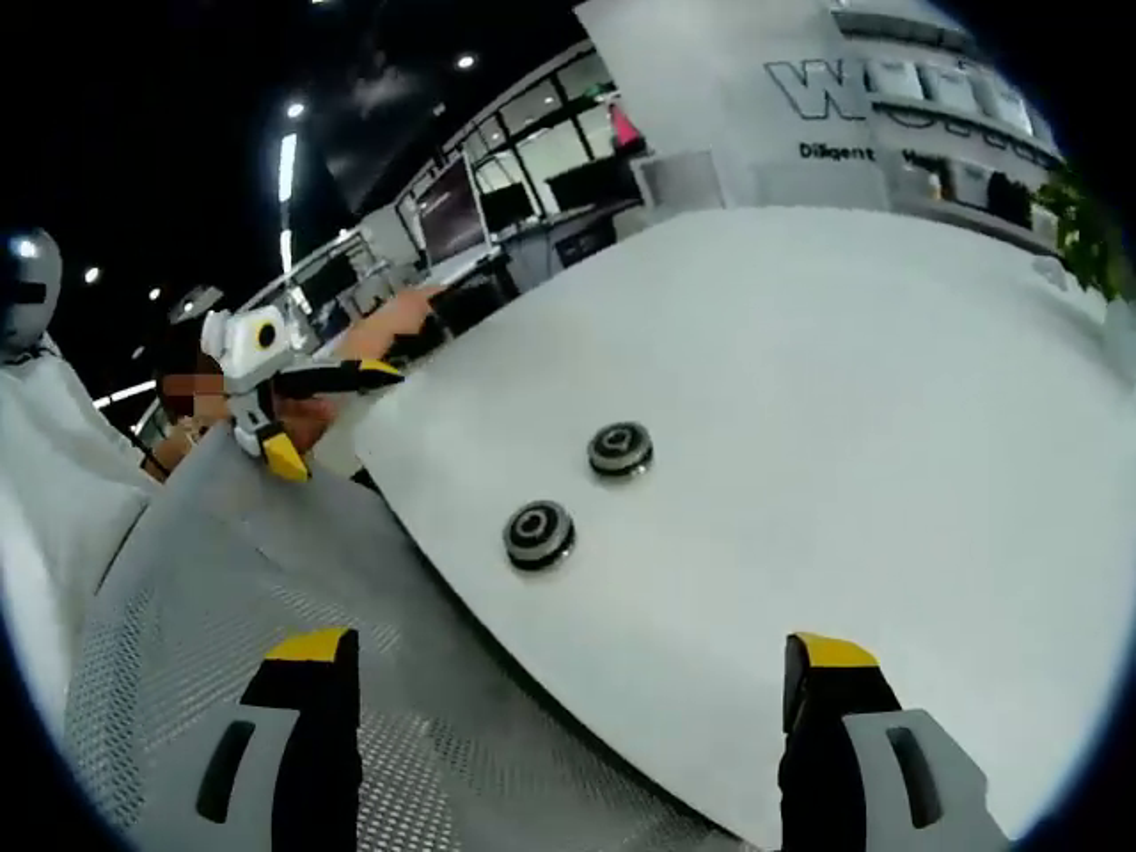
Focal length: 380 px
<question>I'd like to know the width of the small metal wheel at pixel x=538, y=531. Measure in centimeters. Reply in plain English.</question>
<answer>Edge to edge, the small metal wheel at pixel x=538, y=531 spans 4.4 cm.</answer>
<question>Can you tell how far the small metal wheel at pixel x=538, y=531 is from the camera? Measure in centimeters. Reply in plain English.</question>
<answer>From the viewpoint of this photo, the small metal wheel at pixel x=538, y=531 is 21.7 cm away.</answer>
